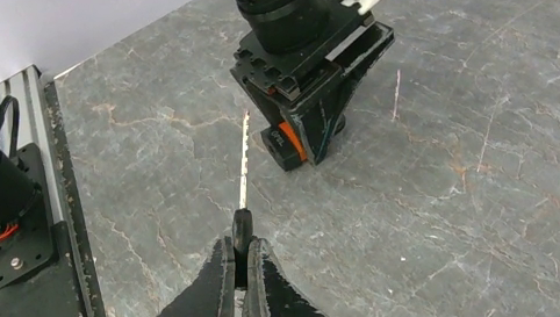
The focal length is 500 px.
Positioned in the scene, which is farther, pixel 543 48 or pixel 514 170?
pixel 543 48

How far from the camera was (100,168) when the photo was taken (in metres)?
0.520

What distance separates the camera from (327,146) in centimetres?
42.9

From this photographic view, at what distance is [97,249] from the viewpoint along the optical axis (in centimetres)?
44.2

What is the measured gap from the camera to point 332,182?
415mm

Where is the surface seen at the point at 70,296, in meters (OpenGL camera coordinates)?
(-0.178, -0.117, -0.408)

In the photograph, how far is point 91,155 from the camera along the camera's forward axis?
0.542m

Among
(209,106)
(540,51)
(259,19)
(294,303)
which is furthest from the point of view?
(209,106)

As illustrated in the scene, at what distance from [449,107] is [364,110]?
0.236 feet

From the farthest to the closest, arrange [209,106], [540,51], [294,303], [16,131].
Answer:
[16,131]
[209,106]
[540,51]
[294,303]

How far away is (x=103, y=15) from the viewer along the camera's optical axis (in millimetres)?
744

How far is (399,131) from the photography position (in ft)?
1.423

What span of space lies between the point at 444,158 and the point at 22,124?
514 millimetres

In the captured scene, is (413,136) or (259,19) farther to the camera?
(413,136)

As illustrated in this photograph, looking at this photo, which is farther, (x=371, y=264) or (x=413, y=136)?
(x=413, y=136)

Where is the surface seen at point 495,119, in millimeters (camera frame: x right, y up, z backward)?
(171, 31, -413)

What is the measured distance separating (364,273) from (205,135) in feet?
0.755

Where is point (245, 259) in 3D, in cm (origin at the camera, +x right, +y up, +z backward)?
(-0.9, -2.5, -12.4)

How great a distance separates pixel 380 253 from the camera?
35.8 centimetres

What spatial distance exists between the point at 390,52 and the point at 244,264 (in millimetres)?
424

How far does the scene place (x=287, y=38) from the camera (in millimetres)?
352

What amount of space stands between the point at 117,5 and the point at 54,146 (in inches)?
10.73

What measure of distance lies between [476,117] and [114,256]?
327 mm
